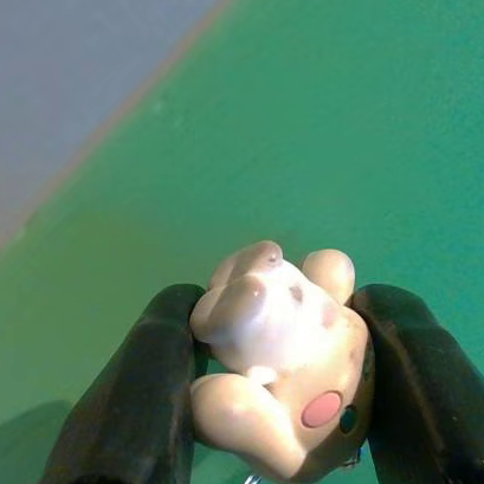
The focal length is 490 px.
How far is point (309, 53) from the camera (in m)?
0.10
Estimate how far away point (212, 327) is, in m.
0.08
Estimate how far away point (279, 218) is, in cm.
11.0
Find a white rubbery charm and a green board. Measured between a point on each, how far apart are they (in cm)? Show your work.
White rubbery charm: pixel (276, 321), depth ≈ 7.5 cm
Green board: pixel (418, 130), depth ≈ 10.2 cm
Gap in the image plane ≈ 4.9 cm
Depth gap = 10.2 − 7.5 = 2.7 cm
Total distance = √(gap in the image plane² + depth gap²) = √(4.9² + 2.7²) = 5.6 cm
